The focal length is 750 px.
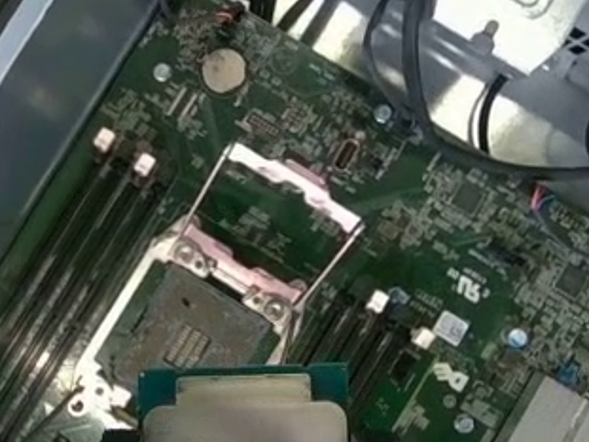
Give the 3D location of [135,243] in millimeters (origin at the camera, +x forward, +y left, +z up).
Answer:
(329, 71, -10)

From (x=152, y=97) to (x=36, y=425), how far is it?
0.503ft

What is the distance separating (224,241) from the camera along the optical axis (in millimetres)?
335

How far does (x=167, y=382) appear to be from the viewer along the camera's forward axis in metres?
0.160

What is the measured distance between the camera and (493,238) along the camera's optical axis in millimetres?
347

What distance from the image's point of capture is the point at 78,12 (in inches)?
8.97

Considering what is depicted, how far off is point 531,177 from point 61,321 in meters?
0.215

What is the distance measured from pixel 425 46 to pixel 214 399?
0.808 feet

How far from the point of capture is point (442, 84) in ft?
1.182

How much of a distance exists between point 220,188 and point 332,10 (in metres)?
0.101

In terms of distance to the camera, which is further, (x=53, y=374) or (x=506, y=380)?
(x=506, y=380)

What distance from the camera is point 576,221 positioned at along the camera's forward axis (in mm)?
352

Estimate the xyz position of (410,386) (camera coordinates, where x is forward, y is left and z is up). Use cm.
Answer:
(34.2, -4.9, -7.1)

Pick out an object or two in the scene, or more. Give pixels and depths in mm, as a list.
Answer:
- cpu cover [269,207]: 337 mm

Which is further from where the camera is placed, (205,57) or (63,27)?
(205,57)

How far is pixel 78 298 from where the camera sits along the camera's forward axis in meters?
0.327

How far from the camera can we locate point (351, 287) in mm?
324

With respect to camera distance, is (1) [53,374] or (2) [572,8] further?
(1) [53,374]
